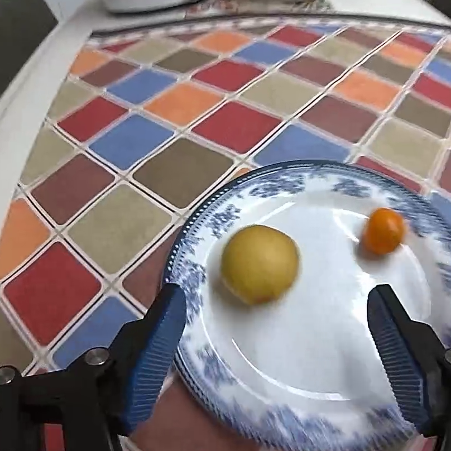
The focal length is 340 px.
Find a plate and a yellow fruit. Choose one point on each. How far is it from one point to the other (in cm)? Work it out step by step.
Plate: pixel (291, 370), depth ≈ 18.6 cm
Yellow fruit: pixel (259, 260), depth ≈ 18.9 cm
Difference across the image ≈ 7.0 cm
Depth difference = 18.9 − 18.6 = 0.3 cm
Distance = √(difference across the image² + depth difference²) = √(7.0² + 0.3²) = 7.0 cm
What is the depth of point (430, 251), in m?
0.237
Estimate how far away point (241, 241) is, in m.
0.193
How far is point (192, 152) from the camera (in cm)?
30.4
